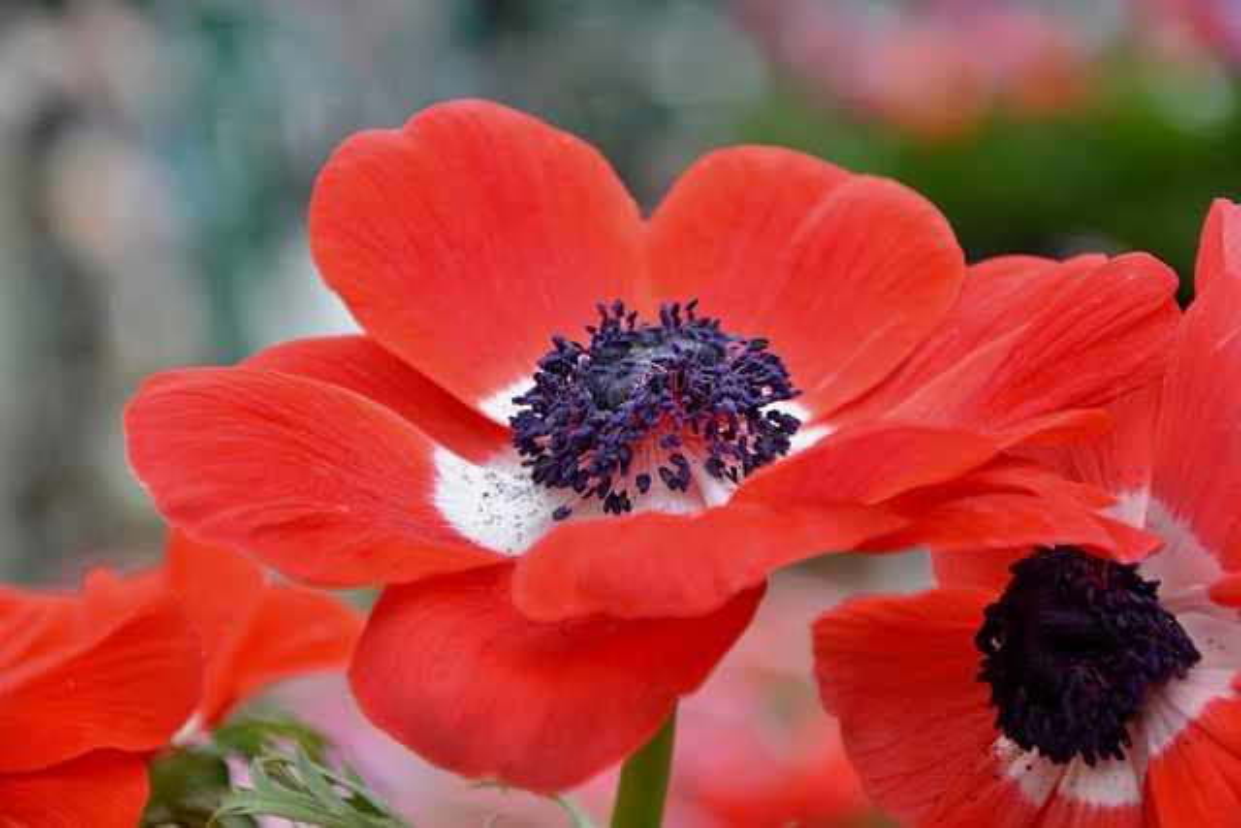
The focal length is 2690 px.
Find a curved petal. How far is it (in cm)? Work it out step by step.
Position in the image: (528, 677)
Edge pixels: (350, 677), (702, 677)
Size in the image = 702 - 350 = 352 px
Actual size ≈ 2.7 cm
Depth = focal length × actual size / size in the image = 2690 × 2.7 / 352 = 20.6 cm
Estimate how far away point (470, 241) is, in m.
0.277
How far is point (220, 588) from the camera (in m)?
0.260
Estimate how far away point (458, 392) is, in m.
0.270
